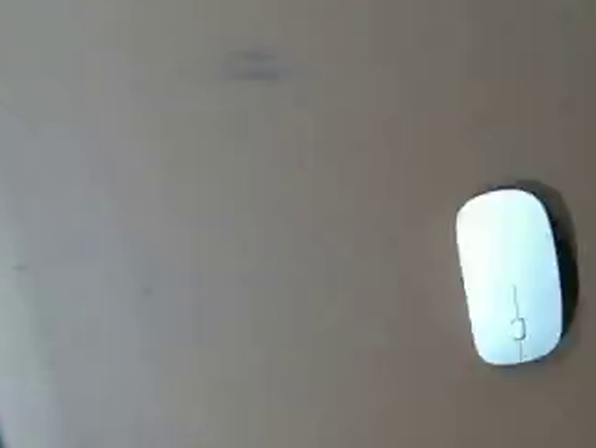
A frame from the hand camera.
Query: I'd like the distance from the camera to pixel column 181, row 101. [m]
Result: 0.459
Query: What's the depth of pixel column 28, row 406 in this frame? [m]
Result: 0.491
Query: Range to pixel column 47, row 203? [m]
Result: 0.471
Query: Need depth of pixel column 186, row 227 from the camera. [m]
Result: 0.470
Query: Report the depth value at pixel column 470, row 224. [m]
Result: 0.448
Query: What's the z-distance of pixel column 19, row 164 from the camera? [m]
Result: 0.469
Query: If you measured straight from pixel column 186, row 227 to pixel column 47, row 203 with a ruler, what would you get? [m]
Result: 0.092
